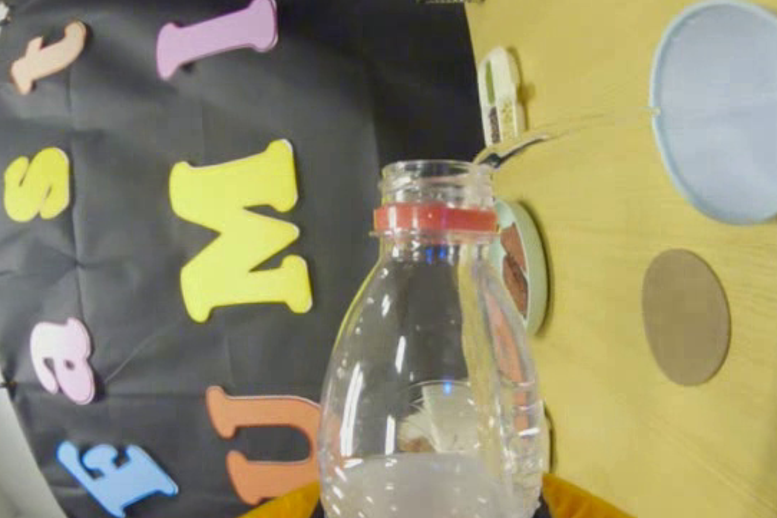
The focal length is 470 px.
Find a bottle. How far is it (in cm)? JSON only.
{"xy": [429, 422], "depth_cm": 9.9}
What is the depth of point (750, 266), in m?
0.21
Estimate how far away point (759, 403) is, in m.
0.21
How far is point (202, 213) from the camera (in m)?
0.81
